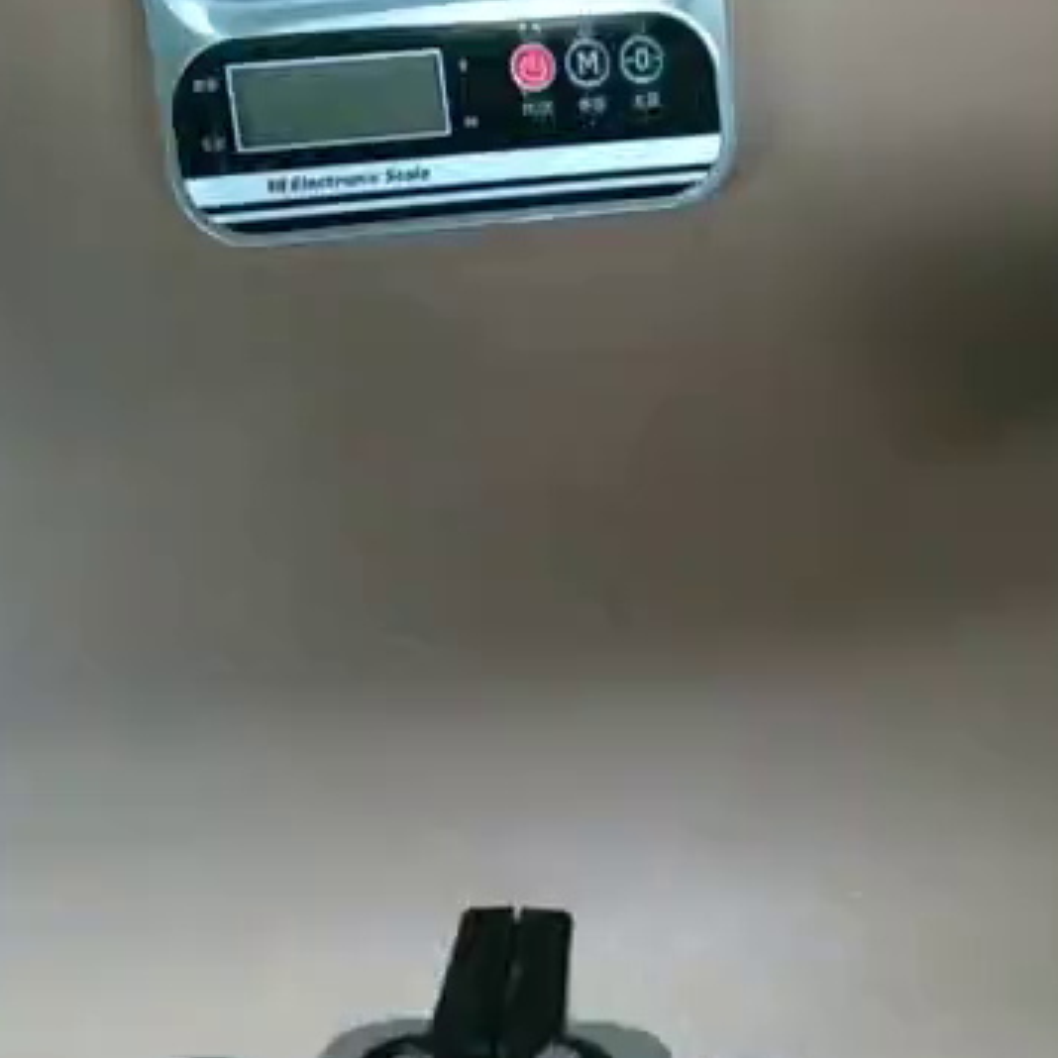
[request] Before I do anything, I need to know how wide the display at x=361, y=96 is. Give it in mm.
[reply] 21 mm
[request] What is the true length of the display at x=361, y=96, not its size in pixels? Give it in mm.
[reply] 53 mm
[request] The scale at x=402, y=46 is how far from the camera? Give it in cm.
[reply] 29.3 cm
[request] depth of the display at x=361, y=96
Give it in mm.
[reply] 293 mm
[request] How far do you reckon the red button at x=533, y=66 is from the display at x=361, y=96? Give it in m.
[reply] 0.045 m
